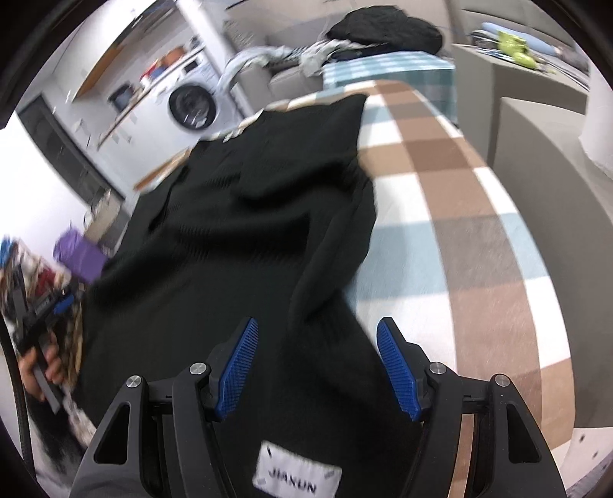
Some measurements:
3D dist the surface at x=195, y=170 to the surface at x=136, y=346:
356 millimetres.
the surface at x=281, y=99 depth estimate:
1380 millimetres.
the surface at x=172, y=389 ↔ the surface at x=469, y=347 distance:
164 millimetres.
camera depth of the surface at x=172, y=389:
61 millimetres.
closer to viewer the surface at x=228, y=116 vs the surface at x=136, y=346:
The surface at x=136, y=346.
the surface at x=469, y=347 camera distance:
123 millimetres.
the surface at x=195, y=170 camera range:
411 millimetres.
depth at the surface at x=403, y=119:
280 millimetres.
